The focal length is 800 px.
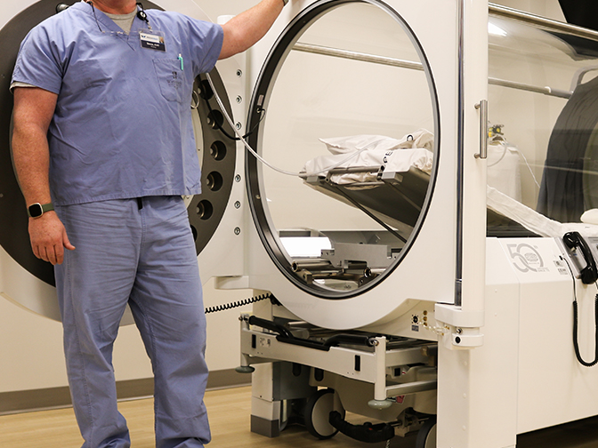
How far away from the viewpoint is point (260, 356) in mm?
2792

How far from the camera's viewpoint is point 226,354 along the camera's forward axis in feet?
13.0

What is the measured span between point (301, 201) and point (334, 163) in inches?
11.2

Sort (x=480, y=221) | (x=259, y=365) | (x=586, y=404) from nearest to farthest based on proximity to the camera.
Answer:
(x=480, y=221) → (x=586, y=404) → (x=259, y=365)

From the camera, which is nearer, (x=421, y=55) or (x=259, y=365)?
(x=421, y=55)

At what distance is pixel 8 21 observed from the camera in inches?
87.6

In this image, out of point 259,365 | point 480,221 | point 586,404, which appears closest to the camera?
point 480,221

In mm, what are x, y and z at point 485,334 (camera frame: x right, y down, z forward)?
(527, 313, 2228)

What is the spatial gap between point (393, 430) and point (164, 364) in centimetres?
76

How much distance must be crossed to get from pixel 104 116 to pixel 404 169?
33.5 inches

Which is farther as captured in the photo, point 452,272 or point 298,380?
point 298,380

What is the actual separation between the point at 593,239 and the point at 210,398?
1.86m

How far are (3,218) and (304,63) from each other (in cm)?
112

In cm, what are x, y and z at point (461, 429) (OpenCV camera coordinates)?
(45, 57, 219)

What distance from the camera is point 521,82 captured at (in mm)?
2573

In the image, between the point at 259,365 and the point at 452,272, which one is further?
the point at 259,365

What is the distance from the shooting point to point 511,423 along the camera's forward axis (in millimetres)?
2288

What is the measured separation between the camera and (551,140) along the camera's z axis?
2756mm

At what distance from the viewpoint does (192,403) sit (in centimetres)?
238

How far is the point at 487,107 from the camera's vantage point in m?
2.10

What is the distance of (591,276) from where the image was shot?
2.47 meters

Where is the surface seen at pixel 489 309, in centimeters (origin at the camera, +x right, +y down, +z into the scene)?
(54, 24, 223)

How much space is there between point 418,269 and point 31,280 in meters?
1.09
